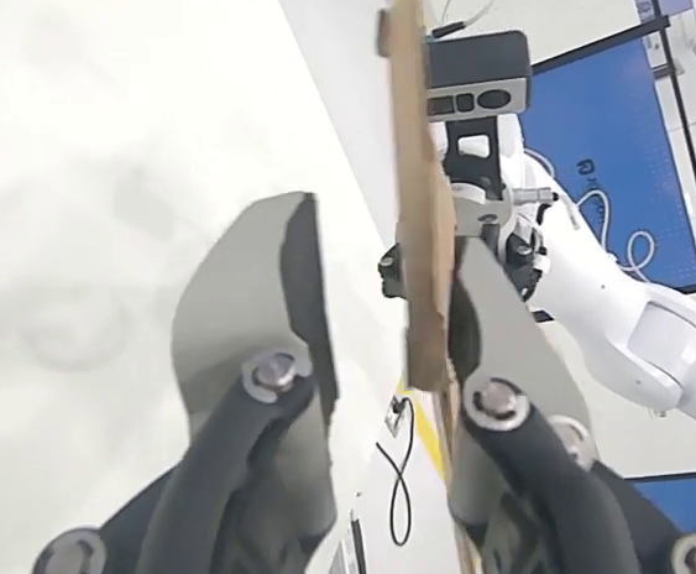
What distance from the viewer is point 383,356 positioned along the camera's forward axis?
2.577 feet

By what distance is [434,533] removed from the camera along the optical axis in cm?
209.8

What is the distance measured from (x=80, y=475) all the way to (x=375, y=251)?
1.671 feet

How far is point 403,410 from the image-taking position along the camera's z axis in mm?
2095

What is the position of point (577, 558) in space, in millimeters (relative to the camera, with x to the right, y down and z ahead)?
(25, 30, 64)

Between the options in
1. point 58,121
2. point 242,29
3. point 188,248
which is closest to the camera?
point 58,121

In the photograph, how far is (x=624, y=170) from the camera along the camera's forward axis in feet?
9.953

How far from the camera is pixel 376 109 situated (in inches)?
95.13

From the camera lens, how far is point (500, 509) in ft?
0.253

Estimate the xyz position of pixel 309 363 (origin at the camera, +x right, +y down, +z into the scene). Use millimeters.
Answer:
(-6, 12, 94)

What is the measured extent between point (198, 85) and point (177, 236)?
15.7 cm

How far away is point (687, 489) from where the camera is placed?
354.2 centimetres

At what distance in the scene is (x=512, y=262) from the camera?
0.311 metres

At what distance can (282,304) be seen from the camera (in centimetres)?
10.5

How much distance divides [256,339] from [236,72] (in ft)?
1.877

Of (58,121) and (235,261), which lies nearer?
(235,261)

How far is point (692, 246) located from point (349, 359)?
3060 millimetres

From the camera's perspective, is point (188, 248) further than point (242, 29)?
No

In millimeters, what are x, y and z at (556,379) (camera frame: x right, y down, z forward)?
(33, 15, 92)

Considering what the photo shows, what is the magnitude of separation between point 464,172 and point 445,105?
3.38 inches

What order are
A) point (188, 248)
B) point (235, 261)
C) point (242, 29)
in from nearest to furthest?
1. point (235, 261)
2. point (188, 248)
3. point (242, 29)

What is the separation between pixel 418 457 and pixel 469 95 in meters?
1.954
